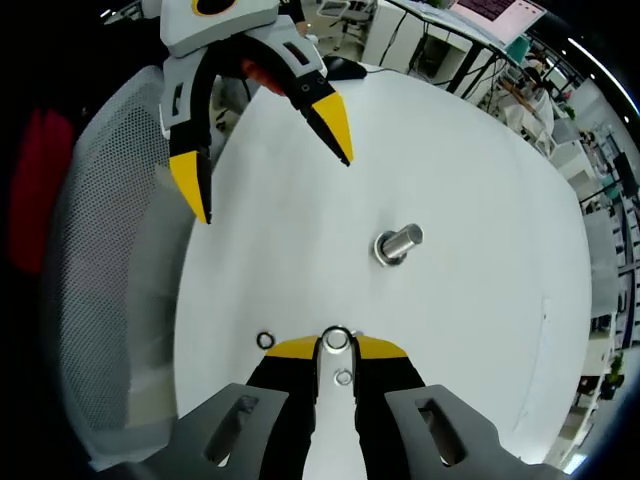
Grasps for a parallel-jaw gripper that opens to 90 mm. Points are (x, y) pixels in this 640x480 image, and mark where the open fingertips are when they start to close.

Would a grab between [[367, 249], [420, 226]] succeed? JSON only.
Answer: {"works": true}

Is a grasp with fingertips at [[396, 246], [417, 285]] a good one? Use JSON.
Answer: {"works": false, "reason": "finger_hits_object"}

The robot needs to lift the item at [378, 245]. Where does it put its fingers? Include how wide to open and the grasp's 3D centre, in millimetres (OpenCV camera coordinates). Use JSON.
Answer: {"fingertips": [[387, 225], [410, 263]], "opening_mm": 40, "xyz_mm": [65, 0, 186]}

